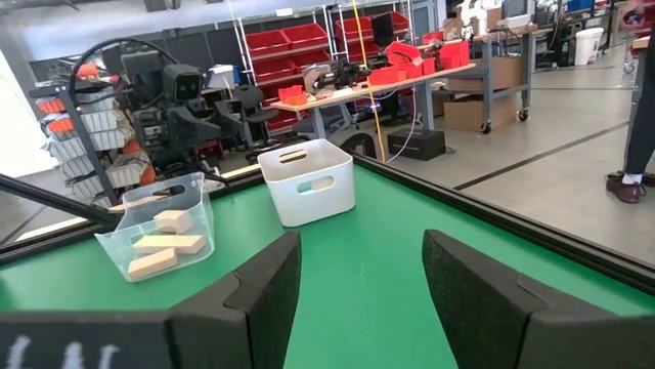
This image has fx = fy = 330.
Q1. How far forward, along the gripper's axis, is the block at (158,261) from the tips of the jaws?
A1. 278 mm

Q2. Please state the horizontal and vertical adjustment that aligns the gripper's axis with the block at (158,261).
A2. left: 239 mm / down: 191 mm

